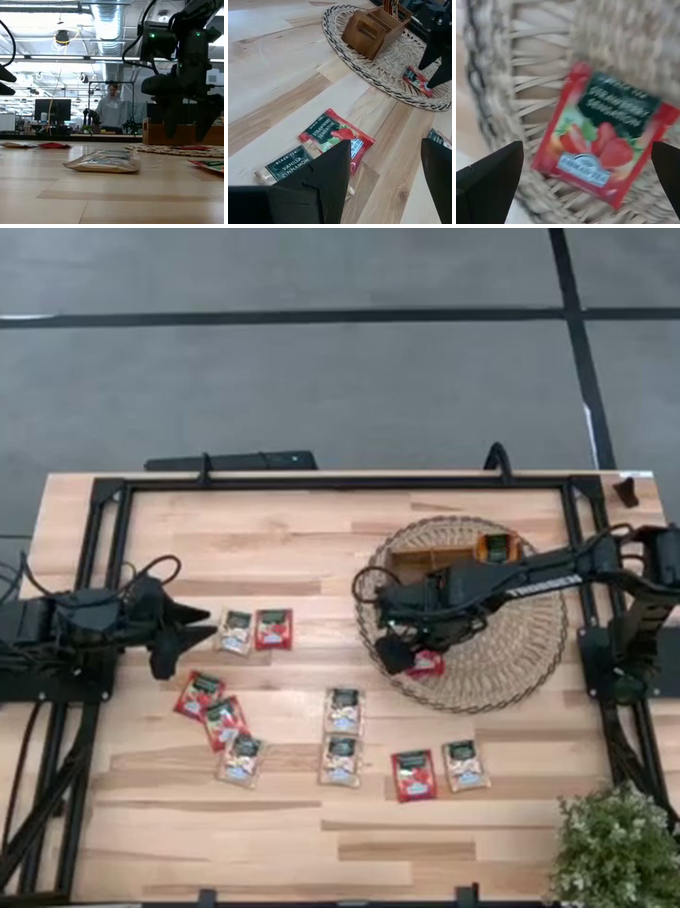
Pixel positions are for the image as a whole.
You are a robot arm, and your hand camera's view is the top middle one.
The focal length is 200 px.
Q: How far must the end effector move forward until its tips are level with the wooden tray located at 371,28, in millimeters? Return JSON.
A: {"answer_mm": 308}
